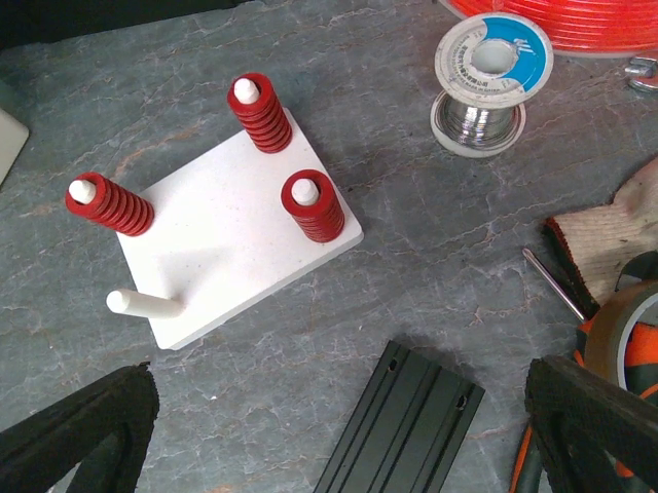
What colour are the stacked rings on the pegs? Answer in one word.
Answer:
Red
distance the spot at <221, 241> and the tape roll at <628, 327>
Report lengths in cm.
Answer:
23.8 cm.
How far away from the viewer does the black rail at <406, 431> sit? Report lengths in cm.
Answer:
23.0 cm.
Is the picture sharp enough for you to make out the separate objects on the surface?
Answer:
Yes, the objects on the surface are reasonably clear and easy to tell apart.
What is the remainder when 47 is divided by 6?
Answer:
The remainder is 5
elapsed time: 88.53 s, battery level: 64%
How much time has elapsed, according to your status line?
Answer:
The elapsed time is 88.53 s.
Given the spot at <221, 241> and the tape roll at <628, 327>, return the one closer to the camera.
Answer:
The tape roll.
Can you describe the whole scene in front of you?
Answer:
I'm looking down at a grey, stone-patterned surface with a white board that has four pegs, three of them stacked with red rings. Around it are a spool of shiny wire, a dark grooved bar, a roll of tape and some other workshop items. Two dark gripper fingers reach in from the lower corners.
